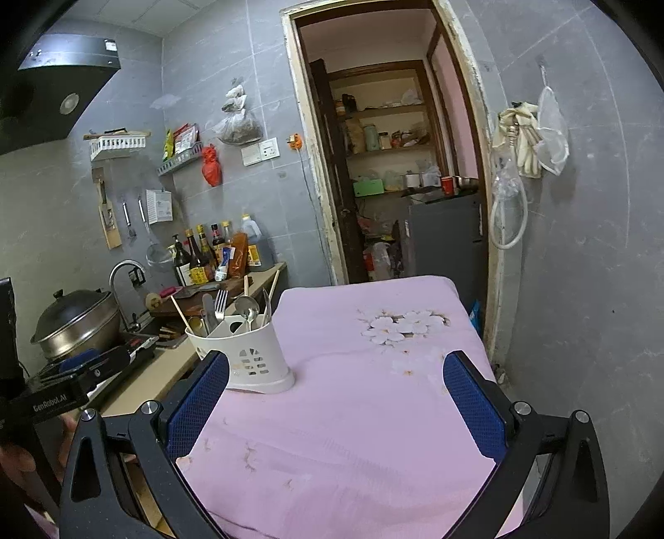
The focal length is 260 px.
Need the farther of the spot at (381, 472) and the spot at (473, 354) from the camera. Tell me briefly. Looks like the spot at (473, 354).
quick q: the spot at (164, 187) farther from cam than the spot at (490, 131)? Yes.
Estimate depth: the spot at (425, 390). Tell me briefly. Estimated at 34.5 cm.
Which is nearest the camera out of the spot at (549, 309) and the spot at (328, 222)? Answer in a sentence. The nearer one is the spot at (549, 309).
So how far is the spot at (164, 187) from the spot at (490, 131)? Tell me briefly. roughly 151.4 cm
